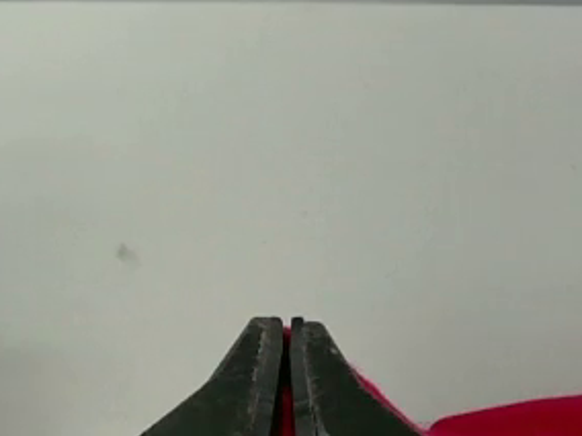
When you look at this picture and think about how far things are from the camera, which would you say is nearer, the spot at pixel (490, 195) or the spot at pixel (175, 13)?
spot at pixel (490, 195)
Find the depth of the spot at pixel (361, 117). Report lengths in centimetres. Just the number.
66.4
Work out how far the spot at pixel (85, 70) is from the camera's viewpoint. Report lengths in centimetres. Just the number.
71.1
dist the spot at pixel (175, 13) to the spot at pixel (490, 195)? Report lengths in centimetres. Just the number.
32.9
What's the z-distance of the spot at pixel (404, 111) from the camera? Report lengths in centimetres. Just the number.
66.2
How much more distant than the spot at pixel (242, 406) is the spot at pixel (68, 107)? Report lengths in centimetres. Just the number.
59.3
